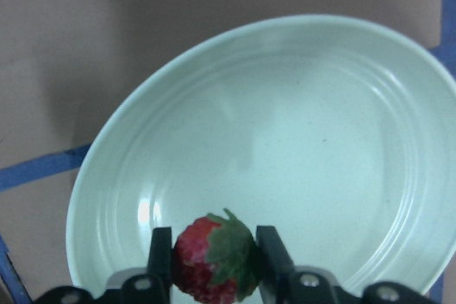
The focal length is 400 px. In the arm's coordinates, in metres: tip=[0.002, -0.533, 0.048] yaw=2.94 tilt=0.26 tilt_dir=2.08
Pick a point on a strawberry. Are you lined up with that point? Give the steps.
Strawberry: at (217, 268)
Going straight down, the gripper lands at: (216, 248)
Gap right in the image ≈ -0.004 m
Gap up in the image ≈ 0.009 m, ignoring height (the point only appears below the landing spot because of the viewpoint)
Image right, in the arm's axes = (cos(yaw), sin(yaw)) = (cos(2.94), sin(2.94)) = (-0.980, 0.200)
Image up, in the arm's axes = (-sin(yaw), cos(yaw)) = (-0.200, -0.980)
Move = gap right × image right + gap up × image up = -0.004 × (-0.980, 0.200) + 0.009 × (-0.200, -0.980) = (0.002, -0.010) m
New position = tip + move = (0.002, -0.533) + (0.002, -0.010) = (0.004, -0.543) m
Distance to move = √(0.002² + (-0.010)²) = 0.010 m
Lined up (within 0.02 m)? 0.010 < 0.02, so yes
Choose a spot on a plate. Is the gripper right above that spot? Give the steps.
Plate: at (307, 124)
Going straight down, the gripper lands at: (216, 248)
Gap right in the image ≈ 0.053 m
Gap up in the image ≈ 0.034 m
Image right, in the arm's axes = (cos(yaw), sin(yaw)) = (cos(2.94), sin(2.94)) = (-0.980, 0.200)
Image up, in the arm's axes = (-sin(yaw), cos(yaw)) = (-0.200, -0.980)
Move = gap right × image right + gap up × image up = 0.053 × (-0.980, 0.200) + 0.034 × (-0.200, -0.980) = (-0.059, -0.023) m
New position = tip + move = (0.002, -0.533) + (-0.059, -0.023) = (-0.057, -0.556) m
Distance to move = √((-0.059)² + (-0.023)²) = 0.063 m
Lined up (within 0.02 m)? 0.063 ≥ 0.02, so no
